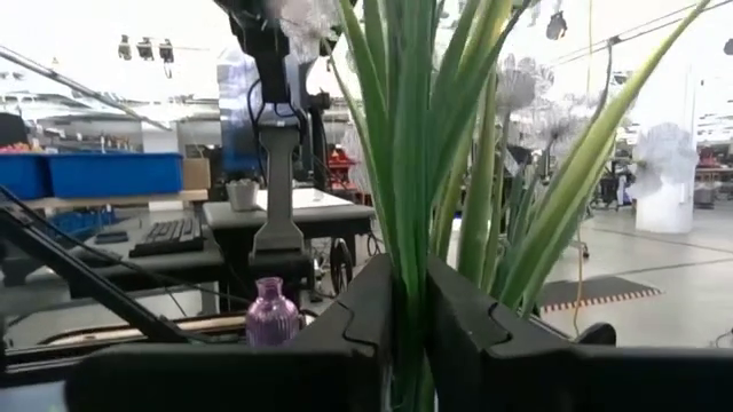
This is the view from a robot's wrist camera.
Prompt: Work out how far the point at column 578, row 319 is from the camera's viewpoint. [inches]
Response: It's about 100.5 in away.

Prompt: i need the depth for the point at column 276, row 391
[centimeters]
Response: Roughly 3.4 cm.

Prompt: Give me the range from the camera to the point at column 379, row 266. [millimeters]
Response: That's 93 mm.

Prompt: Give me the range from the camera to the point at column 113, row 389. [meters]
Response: Approximately 0.034 m.

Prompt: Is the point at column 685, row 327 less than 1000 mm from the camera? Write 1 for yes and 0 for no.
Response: 0

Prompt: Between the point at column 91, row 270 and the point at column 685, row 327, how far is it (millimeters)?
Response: Estimated: 3174 mm.

